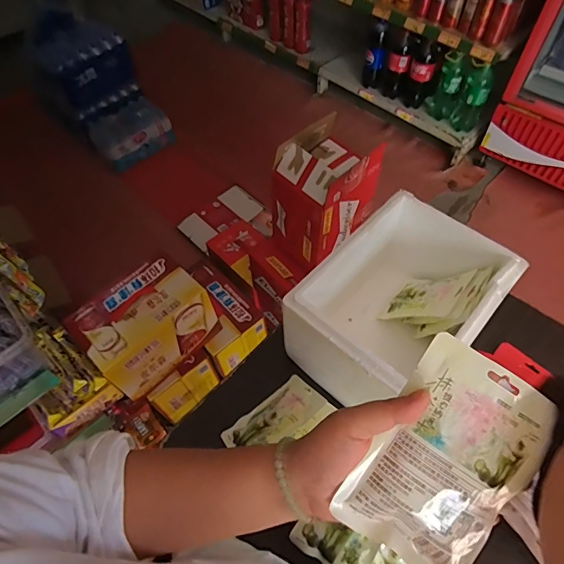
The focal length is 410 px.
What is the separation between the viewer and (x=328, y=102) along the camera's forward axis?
2134 millimetres

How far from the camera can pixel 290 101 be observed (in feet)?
7.244

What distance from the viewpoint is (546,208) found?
1678 millimetres

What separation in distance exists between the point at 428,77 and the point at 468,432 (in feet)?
5.929

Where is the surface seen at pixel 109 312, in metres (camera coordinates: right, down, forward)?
(-0.373, 0.065, 0.894)

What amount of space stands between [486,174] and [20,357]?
1800 millimetres

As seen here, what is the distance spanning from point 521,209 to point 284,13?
1485 mm

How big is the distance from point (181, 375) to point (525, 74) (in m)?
1.570

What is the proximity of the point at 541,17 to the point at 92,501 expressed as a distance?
1750mm

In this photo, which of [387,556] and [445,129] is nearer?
[387,556]

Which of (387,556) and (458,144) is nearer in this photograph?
(387,556)

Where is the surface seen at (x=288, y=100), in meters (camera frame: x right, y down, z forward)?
(0.037, -0.976, 2.222)

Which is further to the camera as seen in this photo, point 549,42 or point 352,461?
point 549,42

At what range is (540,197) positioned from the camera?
169.9cm

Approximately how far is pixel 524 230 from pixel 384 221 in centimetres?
134.0

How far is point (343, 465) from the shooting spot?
0.893ft

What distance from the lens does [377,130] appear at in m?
2.017

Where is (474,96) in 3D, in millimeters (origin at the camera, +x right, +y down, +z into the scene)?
(762, -732, 1633)

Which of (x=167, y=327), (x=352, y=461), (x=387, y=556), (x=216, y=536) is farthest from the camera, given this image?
(x=167, y=327)

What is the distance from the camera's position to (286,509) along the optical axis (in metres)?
0.290

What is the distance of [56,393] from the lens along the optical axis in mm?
869

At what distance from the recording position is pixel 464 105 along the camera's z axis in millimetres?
1681

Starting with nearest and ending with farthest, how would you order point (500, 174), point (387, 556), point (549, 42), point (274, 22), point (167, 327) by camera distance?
point (387, 556) < point (167, 327) < point (549, 42) < point (500, 174) < point (274, 22)
